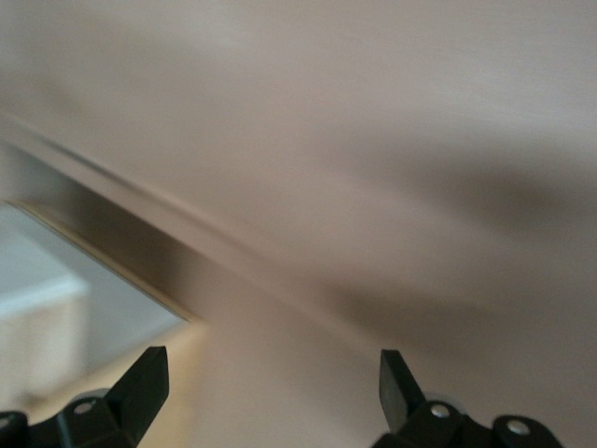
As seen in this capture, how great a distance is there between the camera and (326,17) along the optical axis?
197 millimetres

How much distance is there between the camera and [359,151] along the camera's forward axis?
0.204 meters

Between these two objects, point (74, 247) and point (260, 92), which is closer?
point (260, 92)

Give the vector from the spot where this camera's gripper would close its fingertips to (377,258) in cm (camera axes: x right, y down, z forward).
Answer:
(5.6, -4.1, 4.9)

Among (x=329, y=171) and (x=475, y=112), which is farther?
(x=329, y=171)

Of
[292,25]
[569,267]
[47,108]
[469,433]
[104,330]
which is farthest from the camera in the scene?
[47,108]

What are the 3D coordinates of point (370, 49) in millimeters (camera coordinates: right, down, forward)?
(37, -93, 189)

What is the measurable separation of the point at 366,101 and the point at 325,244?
8.8cm

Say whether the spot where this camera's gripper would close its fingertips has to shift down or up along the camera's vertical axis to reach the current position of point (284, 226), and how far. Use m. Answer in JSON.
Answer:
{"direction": "up", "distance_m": 0.059}

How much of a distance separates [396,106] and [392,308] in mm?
115

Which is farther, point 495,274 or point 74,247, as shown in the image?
point 74,247

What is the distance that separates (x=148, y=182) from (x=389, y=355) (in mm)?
248

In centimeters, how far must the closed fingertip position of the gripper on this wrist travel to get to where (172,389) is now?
19.0

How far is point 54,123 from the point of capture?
14.57 inches

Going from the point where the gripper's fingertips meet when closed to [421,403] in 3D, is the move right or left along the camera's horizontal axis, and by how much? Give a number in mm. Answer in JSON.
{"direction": "right", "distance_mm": 48}

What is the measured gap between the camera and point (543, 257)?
170 millimetres

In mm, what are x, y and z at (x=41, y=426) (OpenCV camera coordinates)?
(-77, 59, 106)

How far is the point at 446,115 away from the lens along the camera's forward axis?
17.8 cm

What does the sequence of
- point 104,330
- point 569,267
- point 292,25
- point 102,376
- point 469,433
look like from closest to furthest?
point 469,433 → point 569,267 → point 292,25 → point 102,376 → point 104,330

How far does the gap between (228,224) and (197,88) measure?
99mm

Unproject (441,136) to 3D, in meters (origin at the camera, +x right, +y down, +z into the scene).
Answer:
(0.071, -0.045, 0.181)

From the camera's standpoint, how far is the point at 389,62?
0.186 metres

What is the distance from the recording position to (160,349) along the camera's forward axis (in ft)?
0.479

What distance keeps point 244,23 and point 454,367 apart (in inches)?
9.46

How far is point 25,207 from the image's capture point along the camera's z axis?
45.9 centimetres

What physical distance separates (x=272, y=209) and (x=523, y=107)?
0.151 meters

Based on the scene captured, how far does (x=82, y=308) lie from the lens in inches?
12.62
